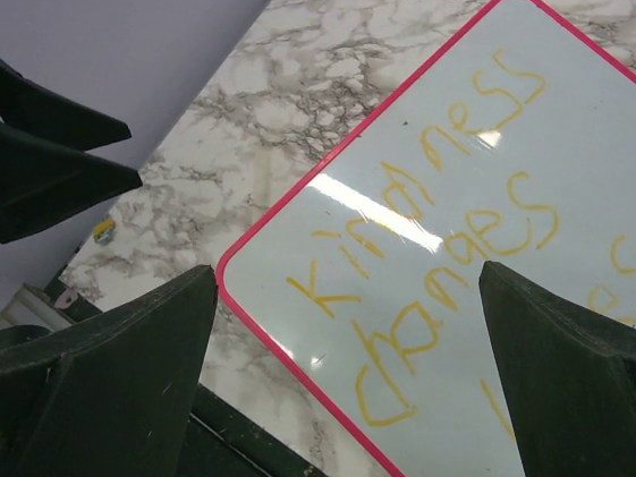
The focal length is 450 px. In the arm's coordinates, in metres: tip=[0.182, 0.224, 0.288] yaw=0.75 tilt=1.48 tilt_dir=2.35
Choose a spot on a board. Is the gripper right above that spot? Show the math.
Board: at (523, 152)
Spot straight below the gripper: (465, 398)
Gap right in the picture ≈ 0.075 m
Gap up in the picture ≈ 0.164 m
Picture right, in the arm's axes = (cos(yaw), sin(yaw)) = (cos(0.75), sin(0.75)) = (0.732, 0.682)
Picture up, in the arm's axes = (-sin(yaw), cos(yaw)) = (-0.682, 0.732)
Move = gap right · picture right + gap up · picture up = 0.075 · (0.732, 0.682) + 0.164 · (-0.682, 0.732) = (-0.057, 0.171) m
Goal = tip + move = (0.182, 0.224) + (-0.057, 0.171) = (0.125, 0.395) m
Distance to move = √((-0.057)² + 0.171²) = 0.180 m
Lined up (within 0.02 m)? 0.180 ≥ 0.02, so no
